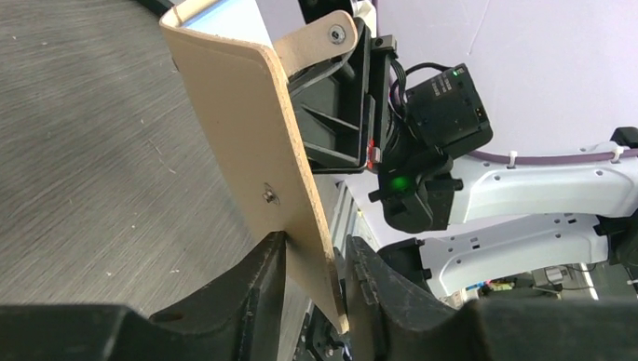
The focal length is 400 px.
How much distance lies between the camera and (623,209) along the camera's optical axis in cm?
38.0

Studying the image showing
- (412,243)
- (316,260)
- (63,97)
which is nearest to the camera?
(316,260)

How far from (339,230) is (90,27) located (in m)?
0.480

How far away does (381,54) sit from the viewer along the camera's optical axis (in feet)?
0.920

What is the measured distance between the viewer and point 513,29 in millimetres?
639

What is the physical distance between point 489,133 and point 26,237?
13.20 inches

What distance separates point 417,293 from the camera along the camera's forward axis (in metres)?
0.087

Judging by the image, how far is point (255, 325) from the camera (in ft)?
0.235

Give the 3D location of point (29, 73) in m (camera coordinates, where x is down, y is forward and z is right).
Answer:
(-0.074, 0.278, -0.201)

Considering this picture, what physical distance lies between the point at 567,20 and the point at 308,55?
0.580m

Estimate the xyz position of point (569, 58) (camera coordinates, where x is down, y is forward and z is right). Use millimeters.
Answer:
(-197, 645, 403)

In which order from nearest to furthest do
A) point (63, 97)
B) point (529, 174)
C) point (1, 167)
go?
point (1, 167) < point (63, 97) < point (529, 174)

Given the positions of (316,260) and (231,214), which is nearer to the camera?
(316,260)

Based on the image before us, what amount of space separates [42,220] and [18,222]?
14 mm

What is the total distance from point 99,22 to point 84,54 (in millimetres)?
48

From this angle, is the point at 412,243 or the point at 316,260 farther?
the point at 412,243

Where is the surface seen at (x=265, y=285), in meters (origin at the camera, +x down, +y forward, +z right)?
(0.024, 0.092, -0.012)

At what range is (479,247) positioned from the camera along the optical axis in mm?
466

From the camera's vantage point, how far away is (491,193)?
14.73 inches

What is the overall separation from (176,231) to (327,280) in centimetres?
25.1

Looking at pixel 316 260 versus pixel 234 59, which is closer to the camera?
pixel 234 59

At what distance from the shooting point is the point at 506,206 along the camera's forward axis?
386 millimetres

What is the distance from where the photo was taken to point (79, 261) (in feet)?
0.855
